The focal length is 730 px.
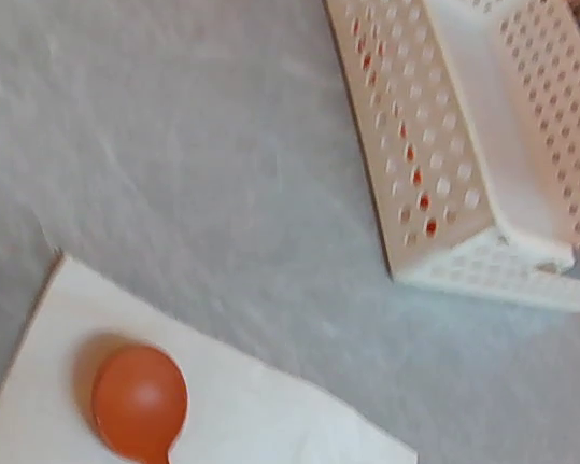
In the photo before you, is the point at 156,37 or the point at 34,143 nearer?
the point at 34,143

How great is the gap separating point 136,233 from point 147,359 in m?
0.07

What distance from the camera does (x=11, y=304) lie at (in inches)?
10.15

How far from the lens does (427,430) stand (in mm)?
357

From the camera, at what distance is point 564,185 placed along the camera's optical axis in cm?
51.5

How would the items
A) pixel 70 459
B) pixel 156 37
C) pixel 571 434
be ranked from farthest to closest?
pixel 571 434 → pixel 156 37 → pixel 70 459

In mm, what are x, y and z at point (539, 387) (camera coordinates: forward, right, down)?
(429, 160, 94)

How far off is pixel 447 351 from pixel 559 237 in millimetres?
178

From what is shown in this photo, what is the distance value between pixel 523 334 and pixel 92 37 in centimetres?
31.0

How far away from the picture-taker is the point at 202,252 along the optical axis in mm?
321

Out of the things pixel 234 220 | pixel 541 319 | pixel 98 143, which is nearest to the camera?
pixel 98 143

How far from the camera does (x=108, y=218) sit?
300mm

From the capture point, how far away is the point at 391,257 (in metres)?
0.38

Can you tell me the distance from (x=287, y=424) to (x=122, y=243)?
104 millimetres

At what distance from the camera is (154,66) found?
1.164ft

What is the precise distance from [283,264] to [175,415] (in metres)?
0.11

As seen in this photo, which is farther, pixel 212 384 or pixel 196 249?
pixel 196 249

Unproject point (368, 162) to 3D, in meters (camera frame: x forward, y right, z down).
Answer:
(0.405, 0.045, -0.039)

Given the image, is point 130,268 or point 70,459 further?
point 130,268

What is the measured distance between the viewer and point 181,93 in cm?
35.8

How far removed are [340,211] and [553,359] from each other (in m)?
0.19

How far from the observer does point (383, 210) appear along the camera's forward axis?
38.8cm

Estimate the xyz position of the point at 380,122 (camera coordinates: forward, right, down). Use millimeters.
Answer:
(402, 51, -62)
